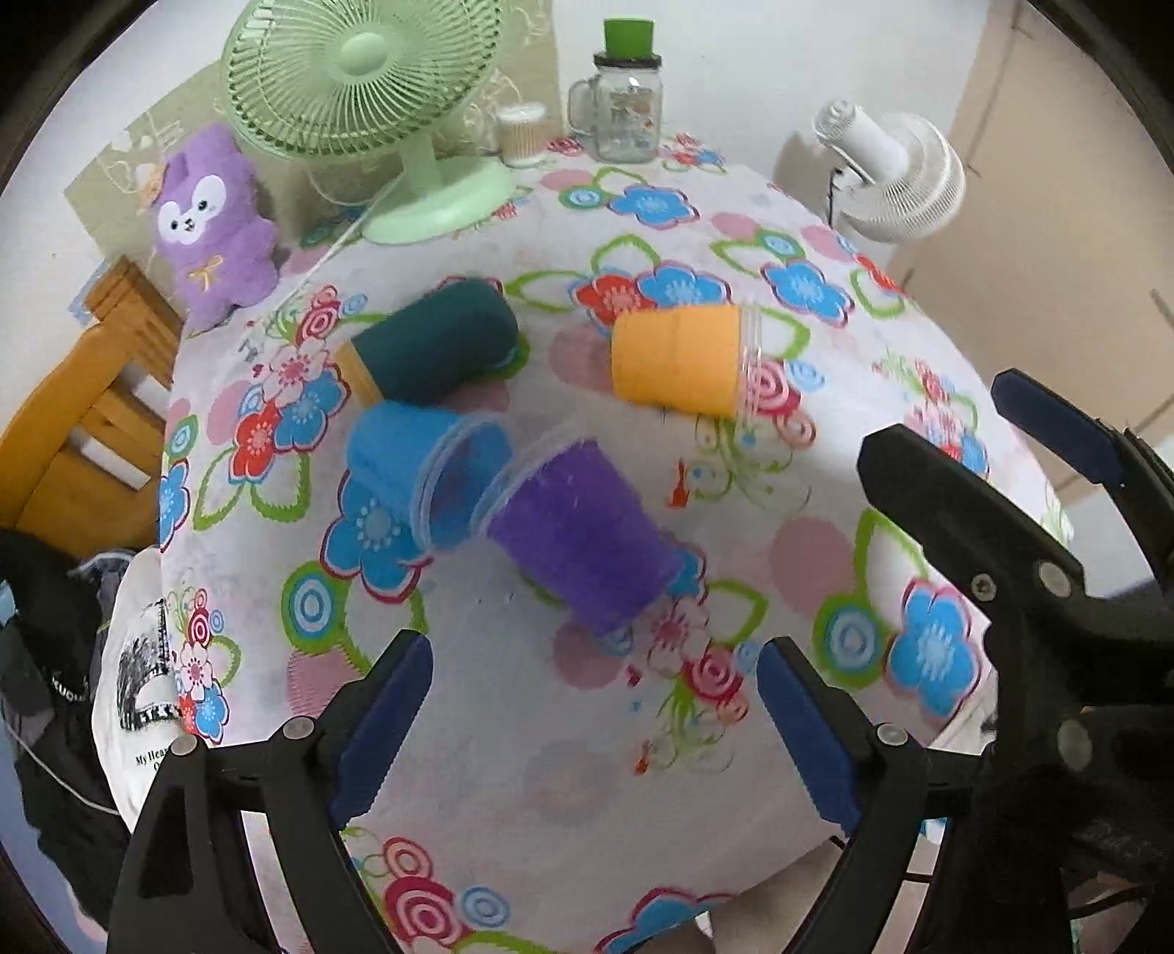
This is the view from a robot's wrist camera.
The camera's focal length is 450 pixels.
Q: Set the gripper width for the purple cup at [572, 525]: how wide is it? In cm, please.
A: Approximately 7.7cm
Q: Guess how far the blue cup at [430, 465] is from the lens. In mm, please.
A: Approximately 184mm
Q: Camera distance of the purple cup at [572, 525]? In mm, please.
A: Approximately 184mm
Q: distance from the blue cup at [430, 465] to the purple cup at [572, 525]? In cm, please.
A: Approximately 6.6cm
